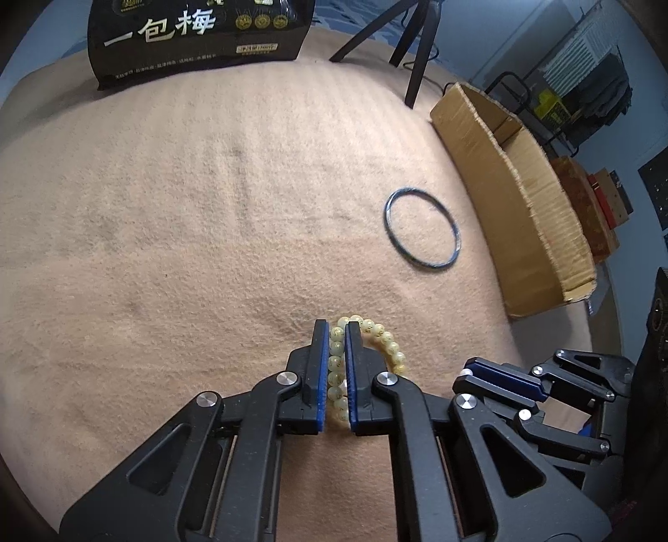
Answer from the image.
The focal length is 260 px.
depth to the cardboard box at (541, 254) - 15.0 cm
